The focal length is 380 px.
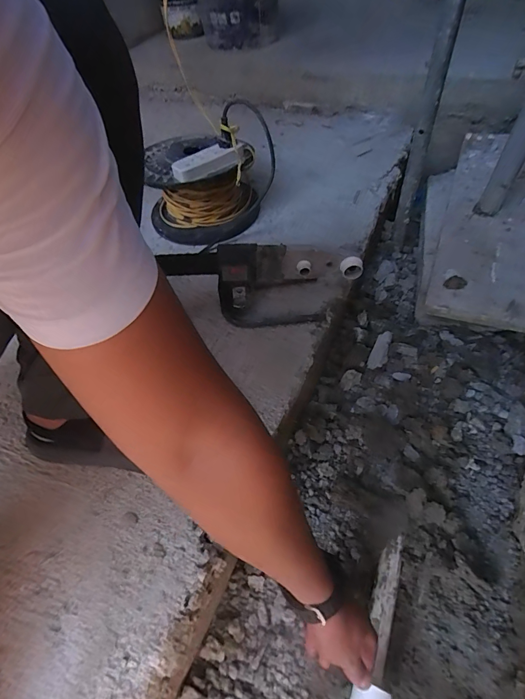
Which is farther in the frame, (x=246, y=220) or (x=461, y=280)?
(x=246, y=220)

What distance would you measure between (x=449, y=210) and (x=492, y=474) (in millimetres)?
528

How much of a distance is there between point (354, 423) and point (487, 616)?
11.75 inches

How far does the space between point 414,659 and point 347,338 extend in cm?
50.4

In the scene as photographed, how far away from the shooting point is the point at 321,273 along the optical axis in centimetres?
61.5

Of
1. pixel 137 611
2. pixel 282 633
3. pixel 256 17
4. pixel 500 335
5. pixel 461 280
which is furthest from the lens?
pixel 256 17

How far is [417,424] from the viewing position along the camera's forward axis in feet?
2.06

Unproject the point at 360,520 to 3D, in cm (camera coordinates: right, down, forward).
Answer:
(15.3, 26.8, 59.4)

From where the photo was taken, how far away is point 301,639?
20.19 inches

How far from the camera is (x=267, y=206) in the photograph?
87.9 centimetres

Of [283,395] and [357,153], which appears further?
[357,153]

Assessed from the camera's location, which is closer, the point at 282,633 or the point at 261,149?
the point at 282,633

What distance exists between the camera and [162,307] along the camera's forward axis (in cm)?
23.5

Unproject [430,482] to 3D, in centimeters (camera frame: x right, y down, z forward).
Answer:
(25.9, 20.5, 58.5)

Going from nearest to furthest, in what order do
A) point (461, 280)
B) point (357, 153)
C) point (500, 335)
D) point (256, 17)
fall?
point (461, 280) < point (500, 335) < point (357, 153) < point (256, 17)

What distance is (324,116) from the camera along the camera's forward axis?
116.3 centimetres

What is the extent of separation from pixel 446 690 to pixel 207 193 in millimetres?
868

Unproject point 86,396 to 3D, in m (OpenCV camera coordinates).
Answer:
(-0.107, 0.028, 0.231)

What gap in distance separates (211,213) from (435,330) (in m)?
0.52

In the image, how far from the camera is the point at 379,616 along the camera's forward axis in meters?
0.51

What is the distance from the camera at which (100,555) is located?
44.6cm

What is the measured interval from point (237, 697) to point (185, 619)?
173 mm

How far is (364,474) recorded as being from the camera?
24.38 inches
